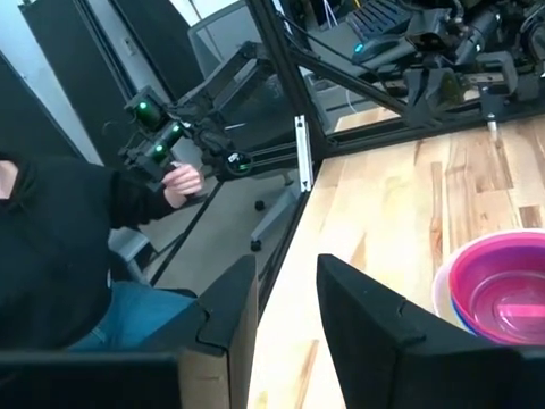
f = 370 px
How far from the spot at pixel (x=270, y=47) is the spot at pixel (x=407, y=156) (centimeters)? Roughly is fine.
32
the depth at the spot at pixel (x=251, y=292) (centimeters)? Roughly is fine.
8
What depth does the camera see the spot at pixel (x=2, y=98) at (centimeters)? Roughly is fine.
189
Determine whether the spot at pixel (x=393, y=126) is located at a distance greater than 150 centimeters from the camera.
No
